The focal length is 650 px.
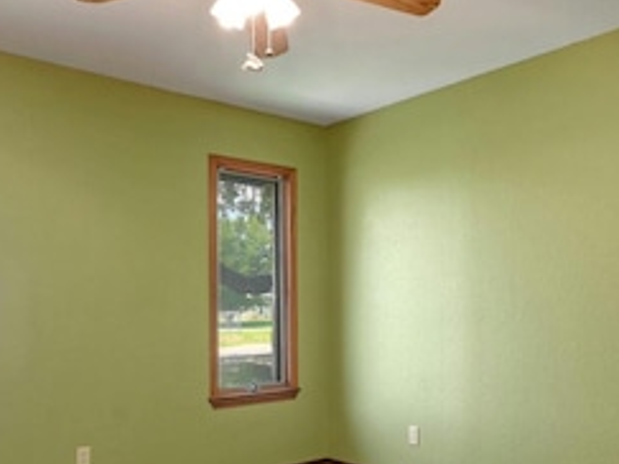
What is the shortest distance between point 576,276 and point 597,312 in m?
0.21

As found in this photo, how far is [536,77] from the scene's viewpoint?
11.5ft

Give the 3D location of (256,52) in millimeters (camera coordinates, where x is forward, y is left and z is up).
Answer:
(2265, 166, 572)

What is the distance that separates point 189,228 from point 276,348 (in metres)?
1.06

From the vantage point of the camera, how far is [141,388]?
149 inches

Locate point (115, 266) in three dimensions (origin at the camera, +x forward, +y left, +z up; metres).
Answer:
(3.78, 1.09, -0.22)

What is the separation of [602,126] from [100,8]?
2357 millimetres

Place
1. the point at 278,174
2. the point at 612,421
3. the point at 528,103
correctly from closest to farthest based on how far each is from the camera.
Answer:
the point at 612,421 < the point at 528,103 < the point at 278,174

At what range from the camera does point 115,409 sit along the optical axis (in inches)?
144

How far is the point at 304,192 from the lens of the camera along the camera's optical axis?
15.3 ft

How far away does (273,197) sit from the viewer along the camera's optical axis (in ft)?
15.3

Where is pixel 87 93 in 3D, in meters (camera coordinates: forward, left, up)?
(3.78, 1.20, 0.73)

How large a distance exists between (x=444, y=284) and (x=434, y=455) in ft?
3.42

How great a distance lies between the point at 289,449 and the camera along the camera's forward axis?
172 inches

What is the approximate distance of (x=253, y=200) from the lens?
4546mm

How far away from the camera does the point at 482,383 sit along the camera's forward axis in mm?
3590

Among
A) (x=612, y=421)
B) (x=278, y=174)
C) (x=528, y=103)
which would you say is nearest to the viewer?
(x=612, y=421)

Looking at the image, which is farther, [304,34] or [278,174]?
[278,174]

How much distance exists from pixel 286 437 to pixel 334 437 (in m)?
0.39

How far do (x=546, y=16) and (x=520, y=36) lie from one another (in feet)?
0.76

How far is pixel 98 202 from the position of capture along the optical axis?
3752 millimetres
